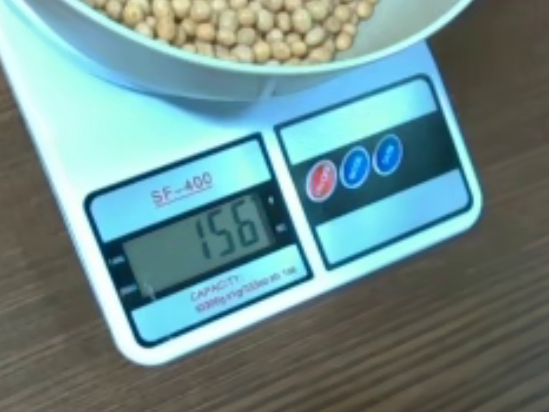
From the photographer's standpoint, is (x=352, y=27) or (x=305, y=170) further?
(x=305, y=170)

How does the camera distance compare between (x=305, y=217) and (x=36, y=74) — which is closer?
(x=36, y=74)

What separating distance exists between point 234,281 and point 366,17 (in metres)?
0.098

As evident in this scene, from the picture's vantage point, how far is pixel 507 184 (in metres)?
0.325

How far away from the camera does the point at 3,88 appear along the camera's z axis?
271mm

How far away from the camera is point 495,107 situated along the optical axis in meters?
0.332

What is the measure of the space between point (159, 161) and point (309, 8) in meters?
0.070

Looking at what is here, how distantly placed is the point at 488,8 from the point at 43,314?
22.6cm

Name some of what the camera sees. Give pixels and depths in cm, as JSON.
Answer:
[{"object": "scale", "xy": [281, 217], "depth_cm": 27.3}]

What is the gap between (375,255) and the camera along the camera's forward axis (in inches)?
11.21

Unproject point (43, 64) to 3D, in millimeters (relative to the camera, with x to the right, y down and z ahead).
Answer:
(-77, -47, 254)

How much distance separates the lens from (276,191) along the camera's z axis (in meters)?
0.273

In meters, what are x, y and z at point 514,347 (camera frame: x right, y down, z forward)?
(0.096, 0.057, 0.309)

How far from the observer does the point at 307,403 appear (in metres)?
0.279

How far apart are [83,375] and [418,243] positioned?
0.432 feet

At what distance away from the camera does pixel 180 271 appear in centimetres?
25.8

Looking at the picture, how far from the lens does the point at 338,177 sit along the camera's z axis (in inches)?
11.12

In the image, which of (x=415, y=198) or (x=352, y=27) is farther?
(x=415, y=198)
